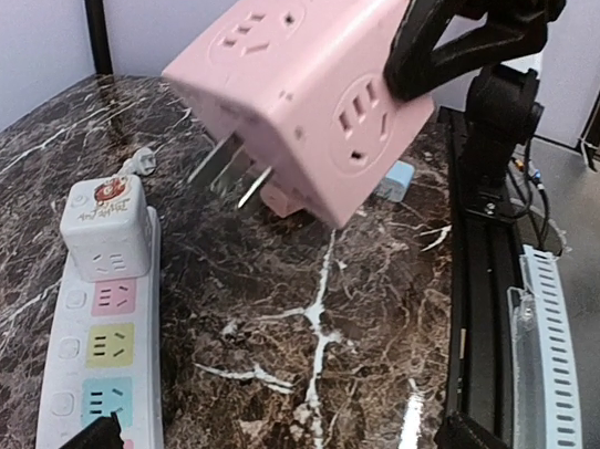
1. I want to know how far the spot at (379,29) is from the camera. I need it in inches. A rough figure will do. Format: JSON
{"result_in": 4}
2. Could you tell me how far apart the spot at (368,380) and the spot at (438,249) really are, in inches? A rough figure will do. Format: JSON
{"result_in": 6}
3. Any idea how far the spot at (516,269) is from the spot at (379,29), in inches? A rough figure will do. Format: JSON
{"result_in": 13}
